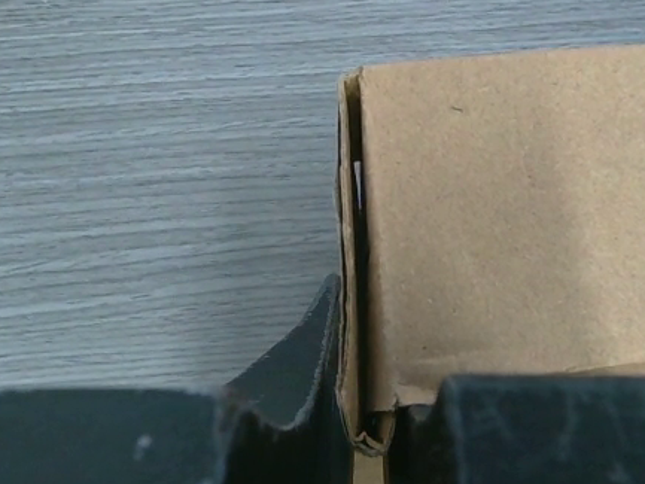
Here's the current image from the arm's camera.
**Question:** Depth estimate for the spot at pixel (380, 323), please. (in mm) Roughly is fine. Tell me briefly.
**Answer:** Around 73 millimeters.

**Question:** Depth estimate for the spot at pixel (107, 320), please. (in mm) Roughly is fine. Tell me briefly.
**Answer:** Around 169 millimeters.

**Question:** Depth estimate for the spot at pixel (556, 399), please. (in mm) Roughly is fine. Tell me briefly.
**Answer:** Around 33 millimeters.

